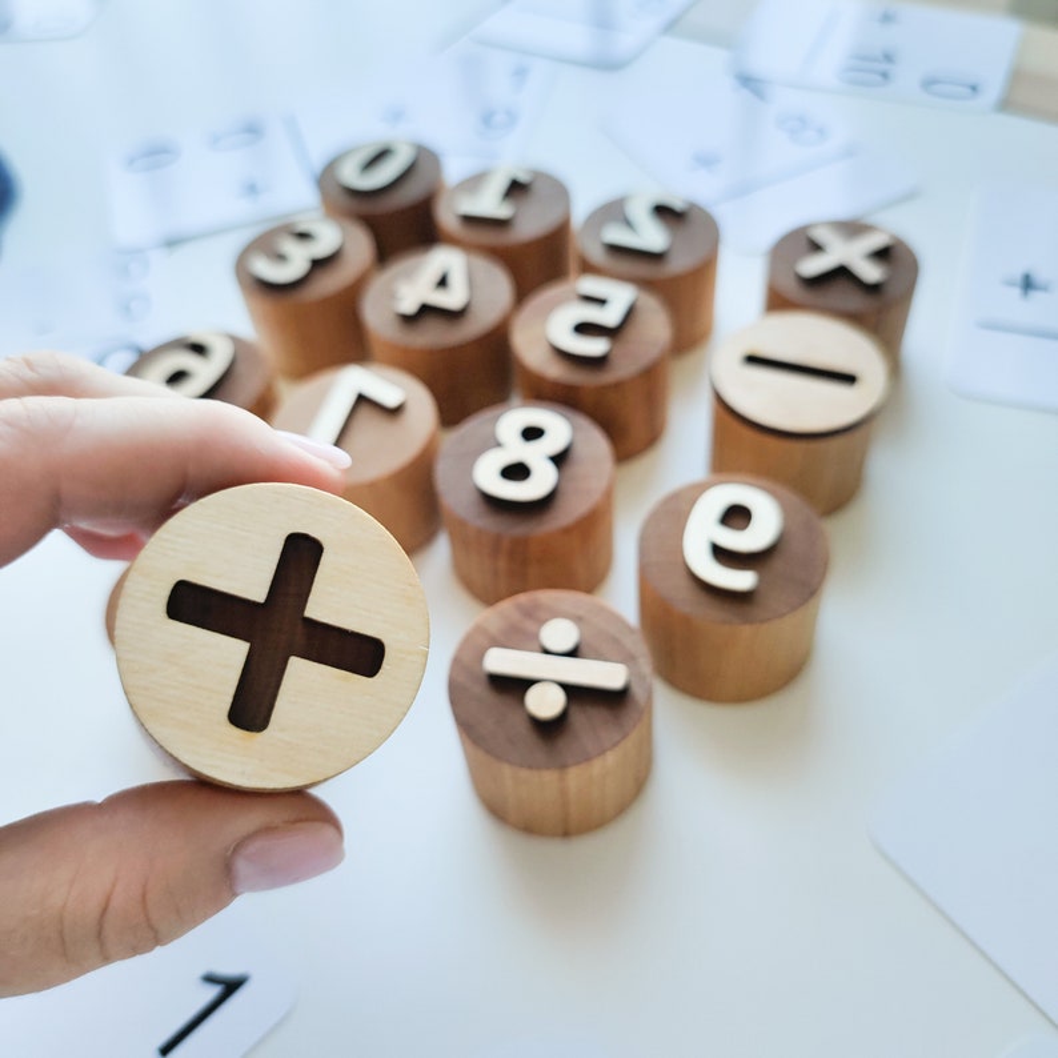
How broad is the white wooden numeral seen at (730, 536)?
1.5 centimetres
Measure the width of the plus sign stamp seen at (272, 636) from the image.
3.3 centimetres
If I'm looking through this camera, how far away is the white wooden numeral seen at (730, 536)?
22.7 centimetres
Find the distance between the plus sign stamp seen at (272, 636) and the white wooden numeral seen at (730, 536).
7.2 centimetres
